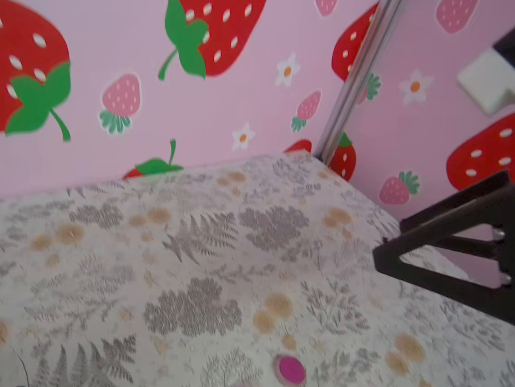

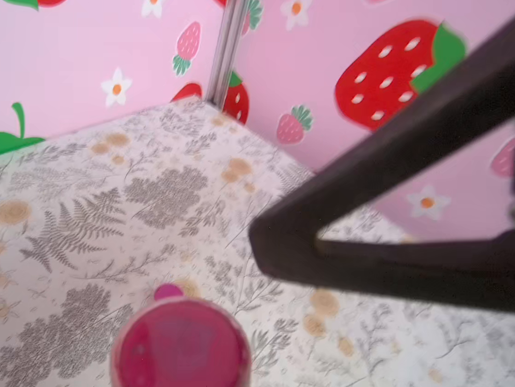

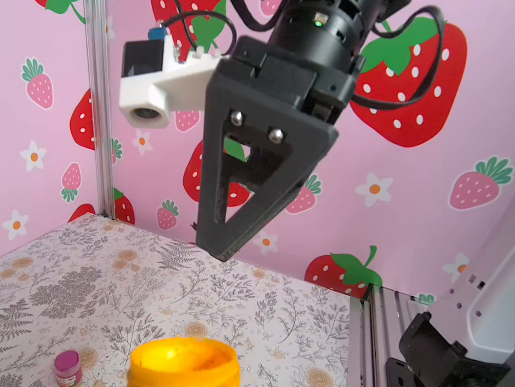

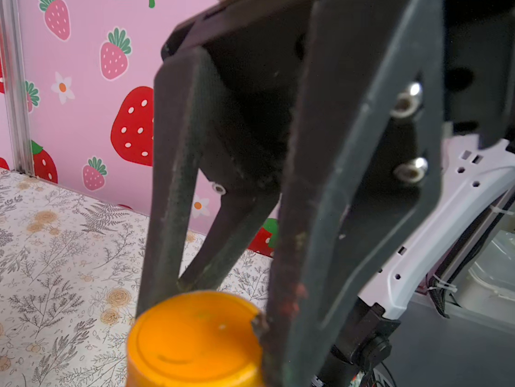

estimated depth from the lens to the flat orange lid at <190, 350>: 6.3 cm
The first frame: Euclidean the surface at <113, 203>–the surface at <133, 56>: 21.9 cm
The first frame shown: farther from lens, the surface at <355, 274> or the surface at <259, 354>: the surface at <355, 274>
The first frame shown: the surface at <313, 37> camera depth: 65.9 cm
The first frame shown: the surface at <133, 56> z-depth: 46.3 cm
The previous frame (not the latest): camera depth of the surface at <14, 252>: 57.8 cm
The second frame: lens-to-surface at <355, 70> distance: 57.7 cm
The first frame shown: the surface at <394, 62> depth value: 71.9 cm
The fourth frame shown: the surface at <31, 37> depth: 60.6 cm
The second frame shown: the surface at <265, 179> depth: 54.5 cm
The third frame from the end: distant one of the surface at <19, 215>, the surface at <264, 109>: the surface at <264, 109>
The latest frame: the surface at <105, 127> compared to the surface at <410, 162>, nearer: the surface at <410, 162>
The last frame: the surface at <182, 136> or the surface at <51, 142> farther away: the surface at <51, 142>
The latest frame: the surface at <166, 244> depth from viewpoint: 8.3 cm
